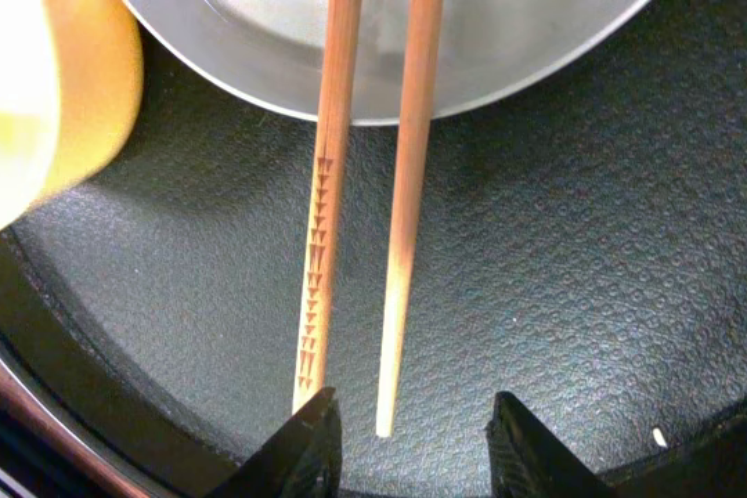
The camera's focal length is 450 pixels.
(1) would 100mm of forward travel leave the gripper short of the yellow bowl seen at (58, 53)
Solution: No.
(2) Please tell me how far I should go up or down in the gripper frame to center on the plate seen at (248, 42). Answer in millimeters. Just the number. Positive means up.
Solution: 72
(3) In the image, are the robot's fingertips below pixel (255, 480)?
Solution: No.
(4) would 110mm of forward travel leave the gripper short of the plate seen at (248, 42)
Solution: No.
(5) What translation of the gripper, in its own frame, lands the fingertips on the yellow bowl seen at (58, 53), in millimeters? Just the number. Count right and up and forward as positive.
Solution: -91, 69, 52
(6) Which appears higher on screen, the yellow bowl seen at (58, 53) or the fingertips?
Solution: The yellow bowl seen at (58, 53).
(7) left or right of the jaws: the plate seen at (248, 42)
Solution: left
